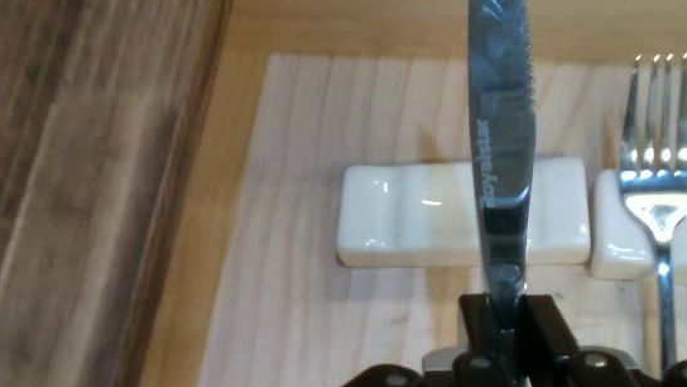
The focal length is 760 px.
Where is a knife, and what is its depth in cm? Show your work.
Position in the image: (499, 105)
Edges: (470, 126), (534, 126)
Size in the image = 534 − 470 = 64 px
Physical size ≈ 1.3 cm
Depth = focal length × physical size / size in the image = 760 × 1.3 / 64 = 15.4 cm
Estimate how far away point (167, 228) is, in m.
0.250
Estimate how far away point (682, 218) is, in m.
0.297
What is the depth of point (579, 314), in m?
0.314
